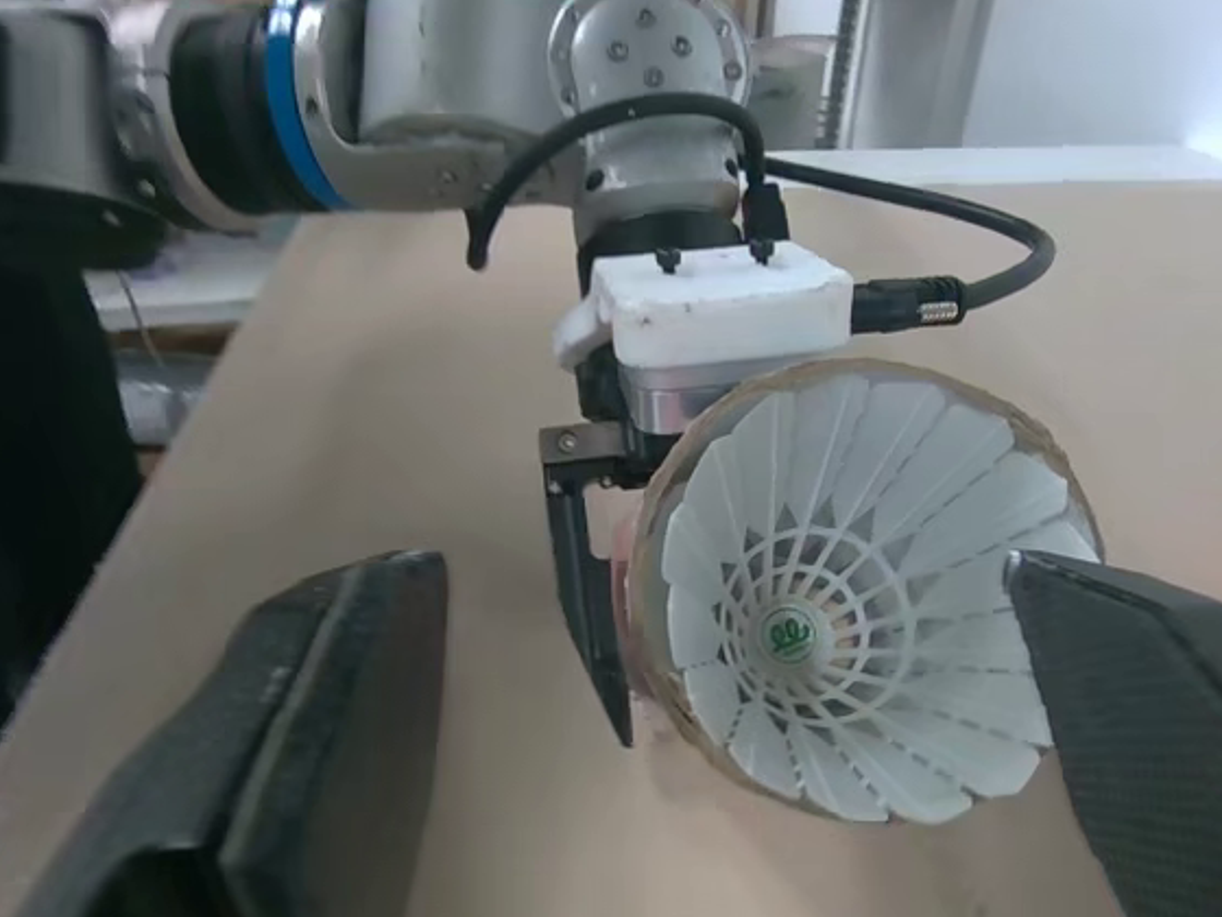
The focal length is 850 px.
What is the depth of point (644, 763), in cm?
24.8
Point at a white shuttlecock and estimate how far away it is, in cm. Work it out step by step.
Location: (878, 721)
Endpoints: (815, 806), (921, 378)
Size in the image = √((921 − 815)² + (806 − 378)²) = 441 px
True size ≈ 7.4 cm
Distance from the camera = focal length × true size ÷ size in the image = 850 × 7.4 ÷ 441 = 14.3 cm
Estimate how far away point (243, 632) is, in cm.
7.2
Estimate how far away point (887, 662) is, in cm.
15.8
